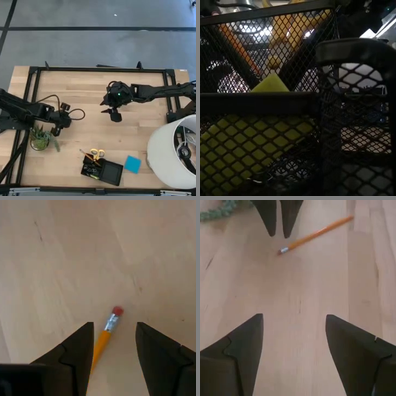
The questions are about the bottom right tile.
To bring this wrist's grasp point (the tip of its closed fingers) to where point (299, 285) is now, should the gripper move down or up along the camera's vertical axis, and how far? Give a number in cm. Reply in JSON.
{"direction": "up", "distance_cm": 3.8}

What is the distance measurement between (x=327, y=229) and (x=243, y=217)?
169 millimetres

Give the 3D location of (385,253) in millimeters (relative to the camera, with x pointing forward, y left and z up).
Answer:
(335, -156, 80)

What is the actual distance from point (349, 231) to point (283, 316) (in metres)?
0.22

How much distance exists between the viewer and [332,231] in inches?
13.73

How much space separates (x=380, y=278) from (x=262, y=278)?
0.644ft

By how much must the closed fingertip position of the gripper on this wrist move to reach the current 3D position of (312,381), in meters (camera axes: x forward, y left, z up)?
(0.117, -0.019, -0.087)

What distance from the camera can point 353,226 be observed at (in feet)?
1.18

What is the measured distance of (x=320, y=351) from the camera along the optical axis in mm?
244

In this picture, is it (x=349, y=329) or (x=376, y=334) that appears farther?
(x=376, y=334)

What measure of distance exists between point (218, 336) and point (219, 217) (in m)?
0.24

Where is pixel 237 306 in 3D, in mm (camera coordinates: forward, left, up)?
(261, 93, -12)

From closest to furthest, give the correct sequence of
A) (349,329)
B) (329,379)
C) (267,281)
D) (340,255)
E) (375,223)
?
(349,329) < (329,379) < (267,281) < (340,255) < (375,223)

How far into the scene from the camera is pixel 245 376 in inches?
2.90

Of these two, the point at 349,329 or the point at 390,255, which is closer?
the point at 349,329

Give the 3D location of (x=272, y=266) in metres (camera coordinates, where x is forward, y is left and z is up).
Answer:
(0.299, 0.044, 0.053)

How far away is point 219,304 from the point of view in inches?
10.22

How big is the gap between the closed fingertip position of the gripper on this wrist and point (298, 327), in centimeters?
14.9

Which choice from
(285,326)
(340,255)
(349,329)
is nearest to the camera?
(349,329)

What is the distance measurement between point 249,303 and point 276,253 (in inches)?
4.19

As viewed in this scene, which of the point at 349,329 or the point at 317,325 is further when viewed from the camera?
the point at 317,325

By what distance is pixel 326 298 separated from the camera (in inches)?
11.09

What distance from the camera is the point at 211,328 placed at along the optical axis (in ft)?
0.79

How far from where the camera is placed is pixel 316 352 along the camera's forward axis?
24.3cm

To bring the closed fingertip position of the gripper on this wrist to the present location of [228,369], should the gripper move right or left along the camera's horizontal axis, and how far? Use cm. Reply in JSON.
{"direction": "left", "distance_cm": 2.1}

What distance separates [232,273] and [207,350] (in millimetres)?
246

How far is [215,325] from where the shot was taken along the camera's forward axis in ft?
0.80
